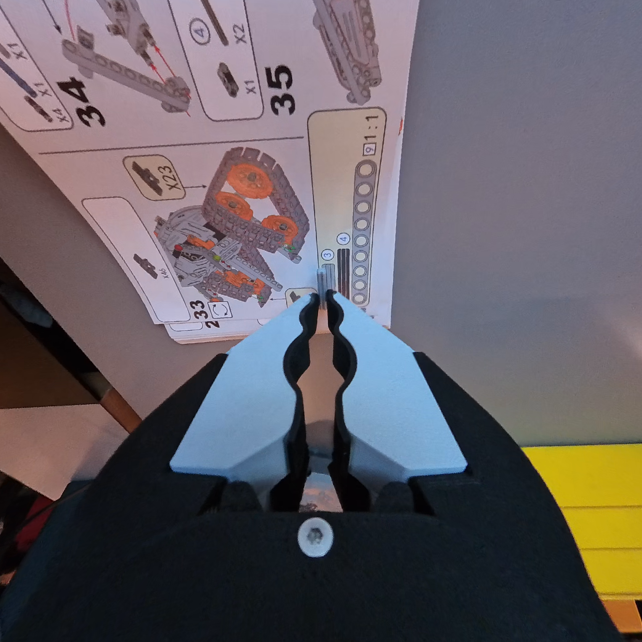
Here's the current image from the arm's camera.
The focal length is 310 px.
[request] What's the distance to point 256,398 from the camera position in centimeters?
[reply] about 8.0cm
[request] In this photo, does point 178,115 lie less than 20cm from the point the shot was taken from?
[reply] yes
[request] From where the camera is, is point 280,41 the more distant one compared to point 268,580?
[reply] yes
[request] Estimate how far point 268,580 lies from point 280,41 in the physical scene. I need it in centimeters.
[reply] about 12.5cm
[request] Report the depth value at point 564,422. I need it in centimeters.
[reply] about 24.1cm
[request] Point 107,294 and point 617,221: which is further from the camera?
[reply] point 107,294
